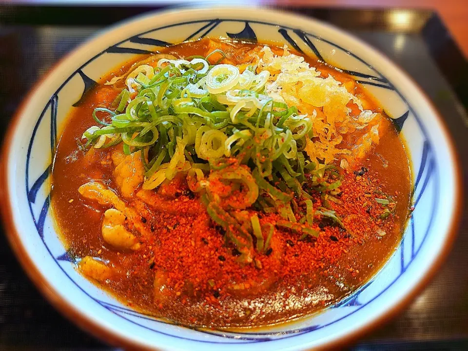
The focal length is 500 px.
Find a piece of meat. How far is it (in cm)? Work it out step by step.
Location: (101, 195)
Edge pixels: (81, 185), (125, 206)
Span in pixels = √((125 - 81)² + (206 - 185)²) = 49 px
True span ≈ 2.4 cm
Distance = focal length × true span / span in pixels = 500 × 2.4 / 49 = 24.5 cm
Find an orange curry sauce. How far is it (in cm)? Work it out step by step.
Location: (202, 242)
Edge pixels: (56, 217), (399, 239)
Span in pixels = √((399 - 56)² + (239 - 217)²) = 344 px
True span ≈ 15.9 cm
Distance = focal length × true span / span in pixels = 500 × 15.9 / 344 = 23.1 cm
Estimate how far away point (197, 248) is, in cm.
22.5
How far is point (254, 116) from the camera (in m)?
0.232
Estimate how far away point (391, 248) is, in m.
0.234
